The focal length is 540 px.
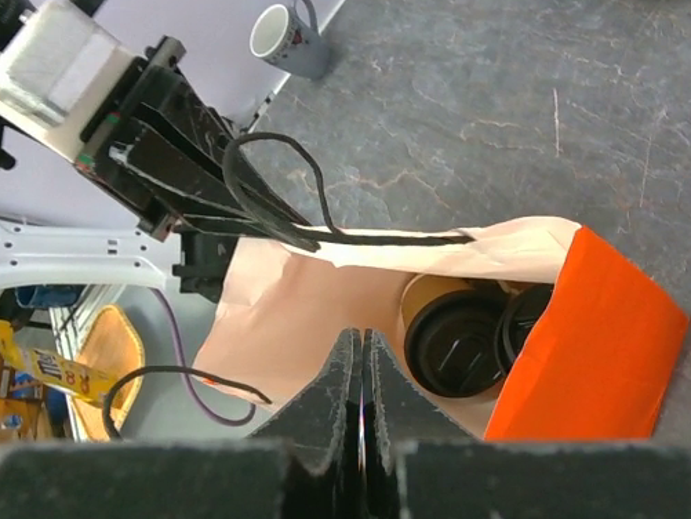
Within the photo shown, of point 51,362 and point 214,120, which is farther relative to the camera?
point 51,362

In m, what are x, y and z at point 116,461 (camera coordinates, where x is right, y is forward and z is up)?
(-0.014, 0.034, -0.013)

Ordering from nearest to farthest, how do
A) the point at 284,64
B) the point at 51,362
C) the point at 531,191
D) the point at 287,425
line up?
the point at 287,425 → the point at 531,191 → the point at 284,64 → the point at 51,362

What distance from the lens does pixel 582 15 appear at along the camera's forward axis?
49.7cm

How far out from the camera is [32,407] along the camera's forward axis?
252.4 cm

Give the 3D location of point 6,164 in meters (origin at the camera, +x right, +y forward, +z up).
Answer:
(-0.212, 0.346, 0.059)

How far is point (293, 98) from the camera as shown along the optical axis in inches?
29.83

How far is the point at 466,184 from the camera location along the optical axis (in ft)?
1.79

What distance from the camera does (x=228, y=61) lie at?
803mm

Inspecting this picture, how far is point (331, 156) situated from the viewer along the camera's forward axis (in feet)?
2.24

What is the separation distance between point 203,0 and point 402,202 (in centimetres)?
39.9

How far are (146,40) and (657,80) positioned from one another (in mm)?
617

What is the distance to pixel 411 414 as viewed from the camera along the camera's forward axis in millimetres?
87

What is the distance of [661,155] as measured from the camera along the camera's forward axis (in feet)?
1.40

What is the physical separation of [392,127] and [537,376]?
1.539ft

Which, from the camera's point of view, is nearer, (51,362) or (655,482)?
(655,482)

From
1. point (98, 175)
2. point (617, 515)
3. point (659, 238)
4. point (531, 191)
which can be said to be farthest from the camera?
point (531, 191)

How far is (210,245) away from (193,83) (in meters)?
0.34

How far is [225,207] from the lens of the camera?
29.5 centimetres

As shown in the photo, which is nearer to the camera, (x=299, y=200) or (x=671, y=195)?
(x=671, y=195)

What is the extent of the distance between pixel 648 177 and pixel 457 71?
0.788 ft

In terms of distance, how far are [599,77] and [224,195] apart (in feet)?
1.21

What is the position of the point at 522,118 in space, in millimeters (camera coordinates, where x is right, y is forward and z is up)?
(172, 518, 138)
